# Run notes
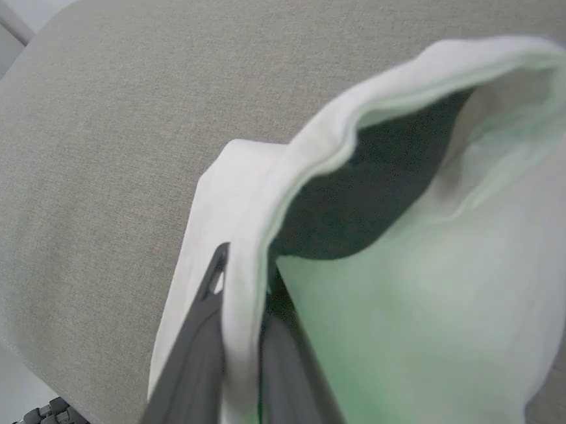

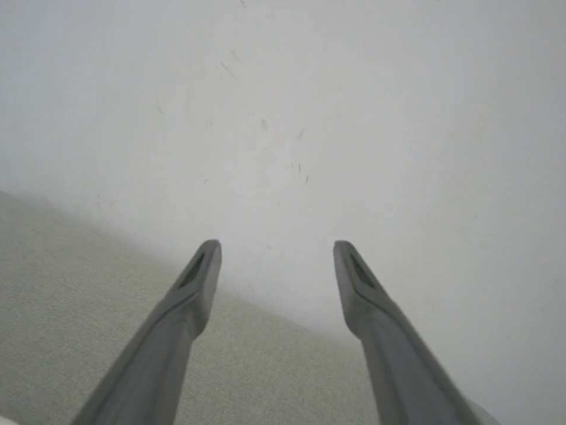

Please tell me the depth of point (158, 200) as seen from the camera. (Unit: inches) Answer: roughly 24.2 inches
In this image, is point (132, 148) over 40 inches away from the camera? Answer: no
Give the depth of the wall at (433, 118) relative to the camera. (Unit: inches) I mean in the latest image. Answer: roughly 16.9 inches
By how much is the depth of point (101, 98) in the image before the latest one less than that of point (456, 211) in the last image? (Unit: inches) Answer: 5.0 inches
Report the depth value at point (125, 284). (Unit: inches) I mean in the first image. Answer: roughly 8.4 inches
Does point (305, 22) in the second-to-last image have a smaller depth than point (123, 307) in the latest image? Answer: yes
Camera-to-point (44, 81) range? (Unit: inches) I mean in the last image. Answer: roughly 24.5 inches
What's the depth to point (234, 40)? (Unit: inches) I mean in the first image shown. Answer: roughly 11.5 inches
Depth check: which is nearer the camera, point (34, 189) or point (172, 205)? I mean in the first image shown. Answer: point (172, 205)
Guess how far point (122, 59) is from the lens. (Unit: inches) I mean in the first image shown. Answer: roughly 13.8 inches
